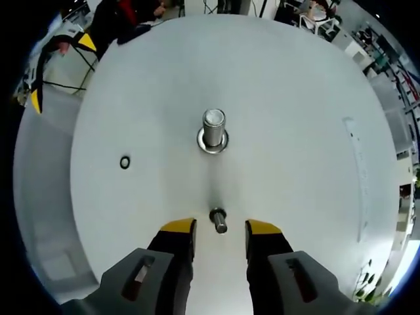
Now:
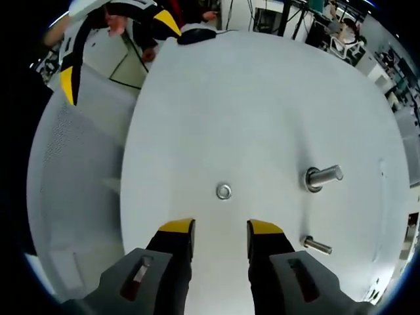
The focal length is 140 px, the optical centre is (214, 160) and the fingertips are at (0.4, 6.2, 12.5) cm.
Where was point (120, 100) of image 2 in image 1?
[70, 104]
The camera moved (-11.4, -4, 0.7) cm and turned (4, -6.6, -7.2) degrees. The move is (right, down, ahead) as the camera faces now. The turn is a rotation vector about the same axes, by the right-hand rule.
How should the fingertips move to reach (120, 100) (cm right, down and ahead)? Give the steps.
Match in image 1: (70, 104)
Lens distortion: too large to triangulate
Estimated depth ≈ 19.9 cm
Right of the camera ≈ -17.7 cm
Down from the camera ≈ -11.3 cm
Offset = (right, down, depth) − fingertips = (-17.7, -11.3, 19.9) − (0.4, 6.2, 12.5) = (-18.1, -17.5, 7.4) cm
If I closed now, would that point be between the fingertips? no
